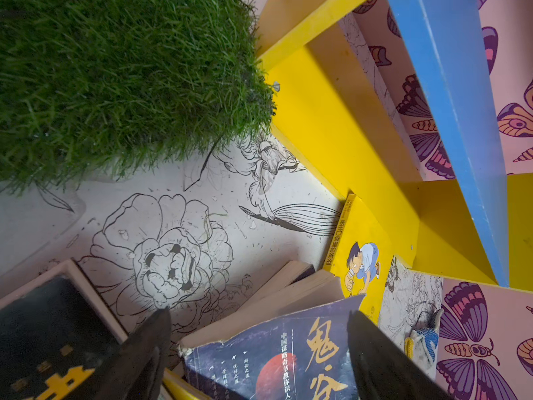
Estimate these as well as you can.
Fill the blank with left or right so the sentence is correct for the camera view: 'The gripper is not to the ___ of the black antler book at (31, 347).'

left

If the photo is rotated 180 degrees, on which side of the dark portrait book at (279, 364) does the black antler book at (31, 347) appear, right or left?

right

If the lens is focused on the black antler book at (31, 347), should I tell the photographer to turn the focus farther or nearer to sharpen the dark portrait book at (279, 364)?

farther

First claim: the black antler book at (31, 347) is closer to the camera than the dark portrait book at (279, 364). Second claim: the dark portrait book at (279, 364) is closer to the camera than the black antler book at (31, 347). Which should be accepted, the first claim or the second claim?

the first claim

